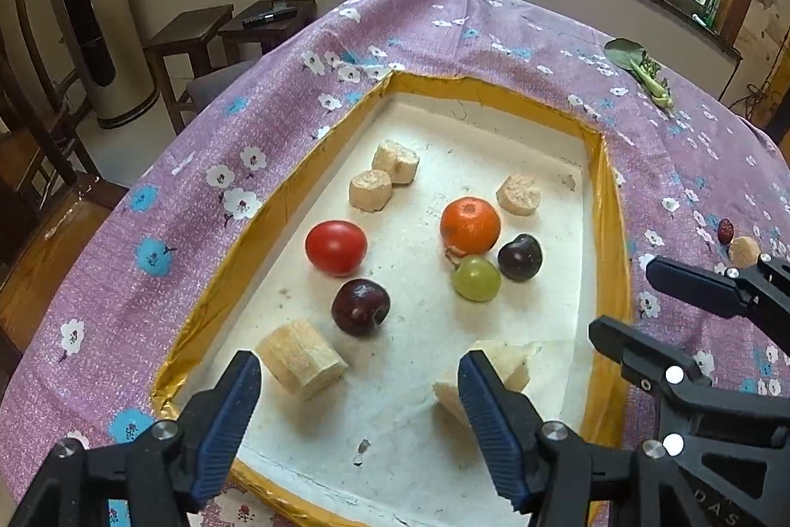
Does the red tomato measure wider than 1.4 cm across?
yes
For this image, determine the depth of the yellow-rimmed tray. In centimeters, please. Number only.
13.9
How far does the camera sit from the green grape in centimeters? Number only.
18.5
